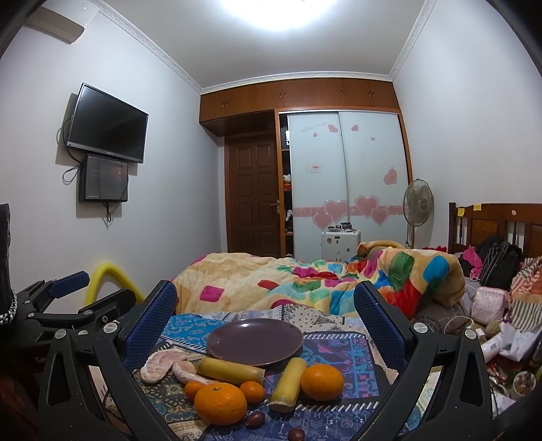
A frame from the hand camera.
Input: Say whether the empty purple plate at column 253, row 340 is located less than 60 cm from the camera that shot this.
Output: yes
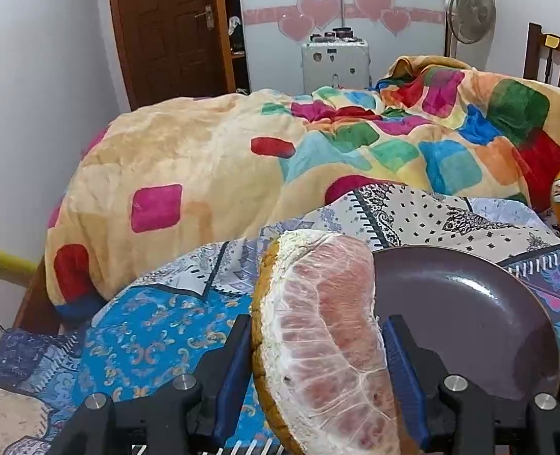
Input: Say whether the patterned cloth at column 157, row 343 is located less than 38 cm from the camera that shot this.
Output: yes
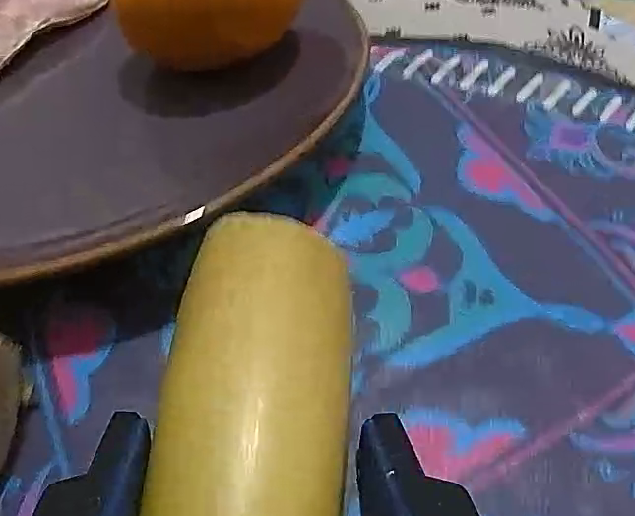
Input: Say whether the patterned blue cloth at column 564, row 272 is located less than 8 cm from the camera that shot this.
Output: no
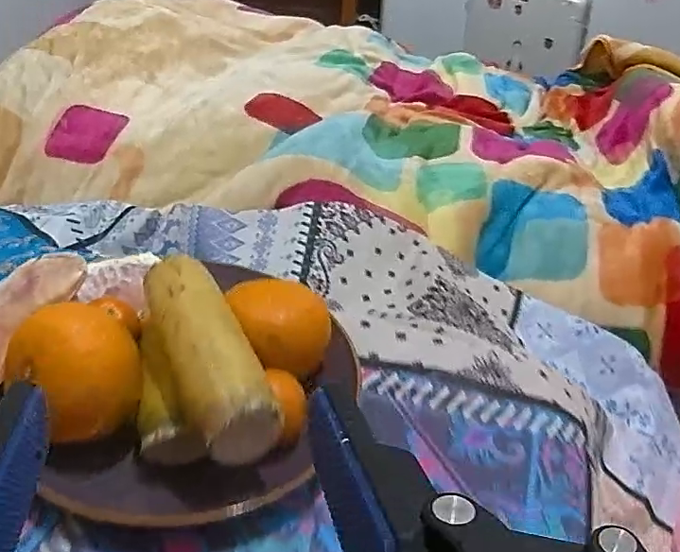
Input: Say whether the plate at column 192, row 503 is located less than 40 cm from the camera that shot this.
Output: yes
